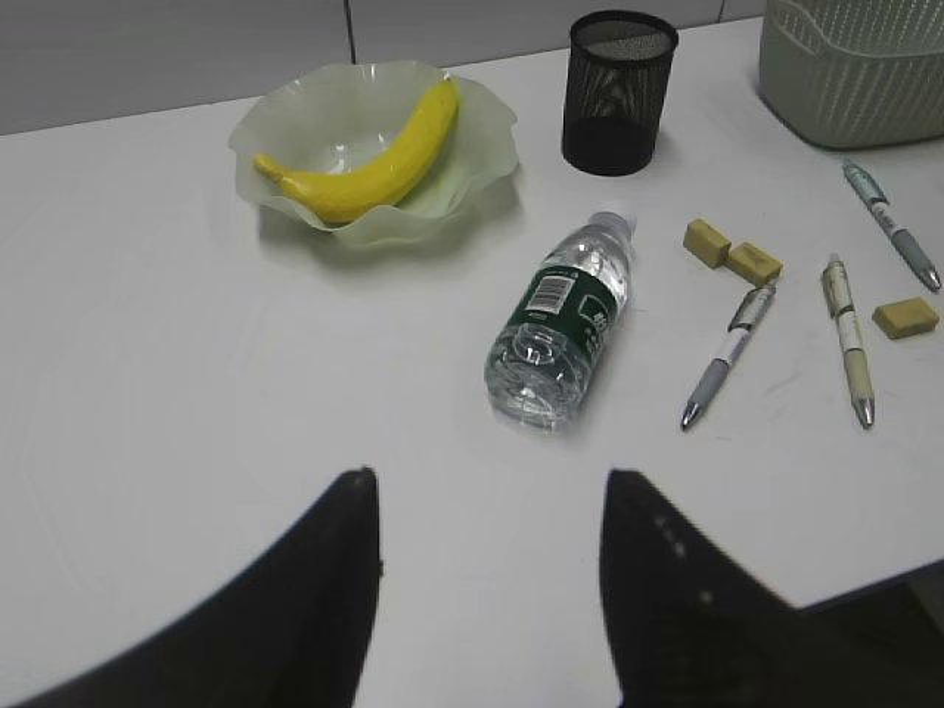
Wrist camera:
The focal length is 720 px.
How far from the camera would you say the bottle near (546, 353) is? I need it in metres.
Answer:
0.390 metres
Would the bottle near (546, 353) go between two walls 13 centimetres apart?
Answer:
Yep
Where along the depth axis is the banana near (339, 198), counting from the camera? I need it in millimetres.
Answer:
521 millimetres
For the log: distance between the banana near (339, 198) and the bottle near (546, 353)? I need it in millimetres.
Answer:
216 millimetres
